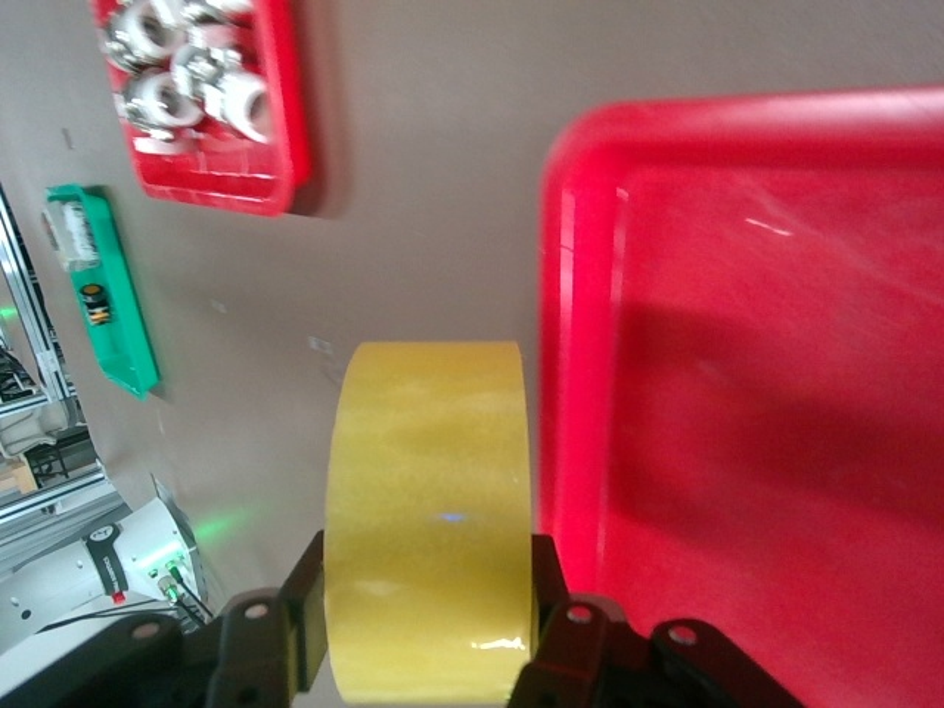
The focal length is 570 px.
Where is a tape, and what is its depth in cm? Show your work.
Position in the image: (428, 527)
Opposite edges: (326, 523), (530, 523)
Apparent size = 530 - 326 = 204 px
Real size ≈ 5.1 cm
Depth = focal length × real size / apparent size = 570 × 5.1 / 204 = 14.2 cm
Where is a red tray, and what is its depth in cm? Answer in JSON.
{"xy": [742, 317], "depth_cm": 22.7}
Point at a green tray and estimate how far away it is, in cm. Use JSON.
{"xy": [136, 379], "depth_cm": 93.2}
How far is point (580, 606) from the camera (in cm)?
11.6
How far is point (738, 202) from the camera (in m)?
0.215
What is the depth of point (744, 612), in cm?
26.8
